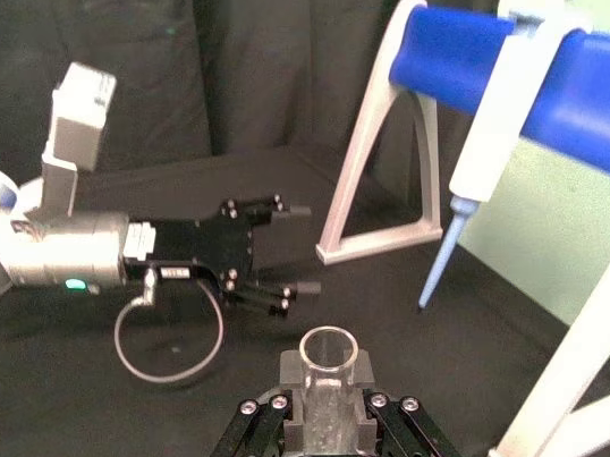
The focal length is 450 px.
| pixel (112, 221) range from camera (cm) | 33 |
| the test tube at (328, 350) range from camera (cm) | 15 |
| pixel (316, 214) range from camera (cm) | 61 |
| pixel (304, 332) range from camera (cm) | 43 |
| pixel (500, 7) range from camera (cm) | 74 |
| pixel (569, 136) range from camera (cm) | 27 |
